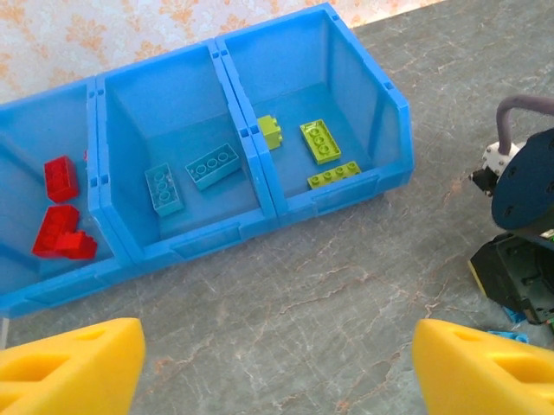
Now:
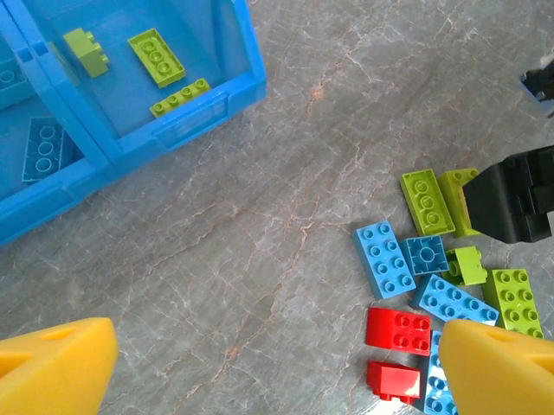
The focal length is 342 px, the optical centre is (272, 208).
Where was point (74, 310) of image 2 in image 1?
[218, 327]
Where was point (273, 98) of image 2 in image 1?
[412, 185]
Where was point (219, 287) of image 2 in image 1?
[340, 341]
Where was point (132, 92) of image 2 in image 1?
[295, 164]
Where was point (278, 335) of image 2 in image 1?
[390, 403]
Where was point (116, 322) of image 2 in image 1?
[248, 346]
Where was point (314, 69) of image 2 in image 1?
[455, 165]
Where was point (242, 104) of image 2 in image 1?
[387, 186]
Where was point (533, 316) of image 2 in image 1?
out of view
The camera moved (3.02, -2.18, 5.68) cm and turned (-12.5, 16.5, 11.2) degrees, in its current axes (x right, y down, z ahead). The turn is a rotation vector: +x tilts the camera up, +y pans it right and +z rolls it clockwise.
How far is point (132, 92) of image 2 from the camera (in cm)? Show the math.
In image 1: (295, 164)
Lens distortion: small
Corrected for the turn = (295, 164) rotated by (12.5, -16.5, -11.2) degrees = (176, 88)
Shift in x = 176 - 132 = 44 px
Pixels from centre = 176 - 272 = -96 px
Depth = (focal length * move right - pixels from centre * move ahead) / shift = (342 * 3.02 - (-96) * 5.68) / 44 = (1032.84 - (-545.28)) / 44 = 1578.12 / 44 = 35.9 cm
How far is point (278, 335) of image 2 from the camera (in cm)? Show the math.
In image 1: (390, 403)
Lens distortion: small
Corrected for the turn = (390, 403) rotated by (12.5, -16.5, -11.2) degrees = (306, 292)
Shift in y = 292 - 335 = -43 px
Pixels from centre = 292 - 208 = 84 px
Depth = (focal length * move down - pixels from centre * move ahead) / shift = (342 * (-2.18) - 84 * 5.68) / (-43) = (-745.56 - 477.12) / (-43) = -1222.68 / (-43) = 28.4 cm
